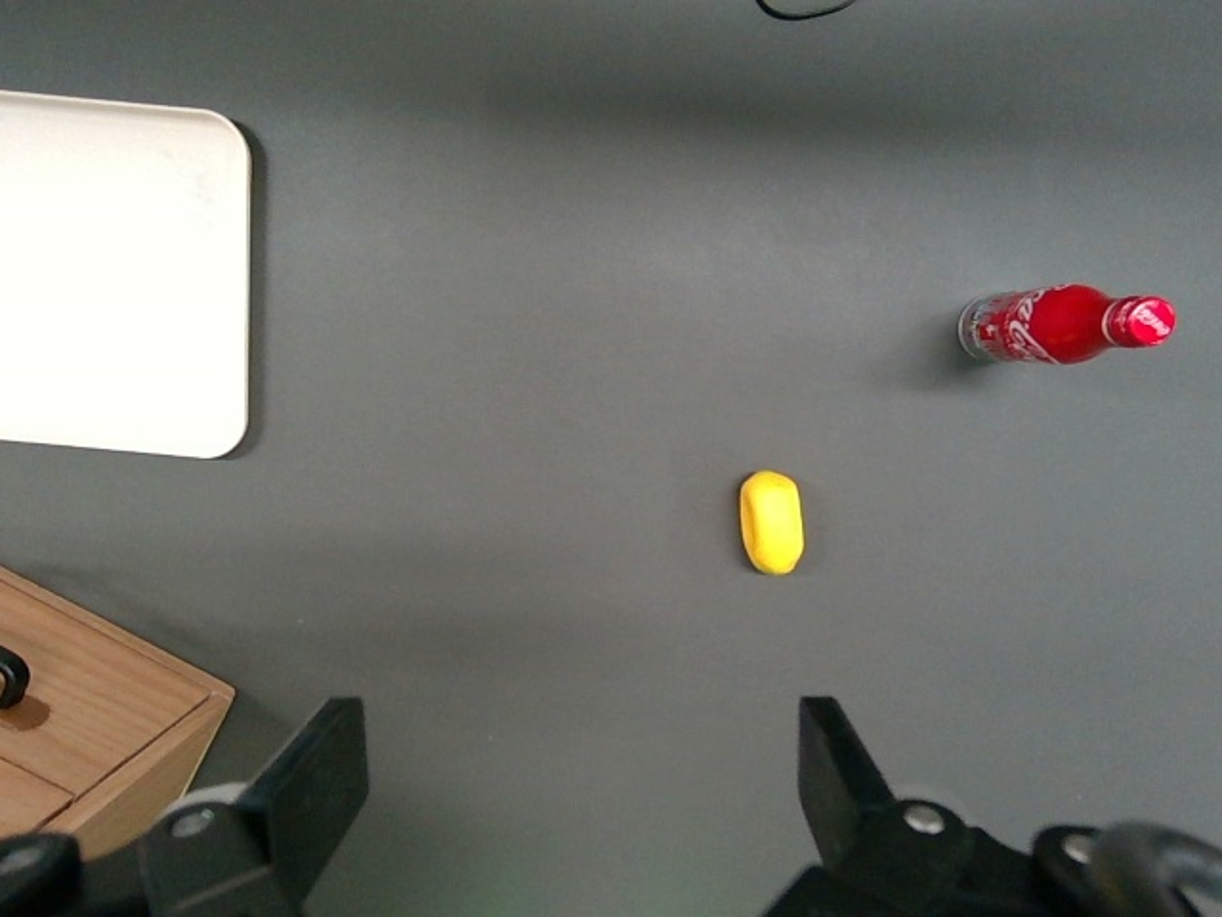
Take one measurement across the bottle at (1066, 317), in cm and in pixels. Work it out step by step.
True size ≈ 4.9 cm
Opposite edges: (1066, 285), (1066, 363)
Apparent size = 363 − 285 = 78 px
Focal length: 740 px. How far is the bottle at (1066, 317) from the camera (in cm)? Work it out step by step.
Distance = focal length × true size / apparent size = 740 × 4.9 / 78 = 46.5 cm
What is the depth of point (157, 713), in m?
0.56
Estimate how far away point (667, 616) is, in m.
0.61
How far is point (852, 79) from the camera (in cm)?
54.9
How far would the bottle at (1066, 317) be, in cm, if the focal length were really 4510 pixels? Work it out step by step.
Distance = focal length × true size / apparent size = 4510 × 4.9 / 78 = 283.3 cm
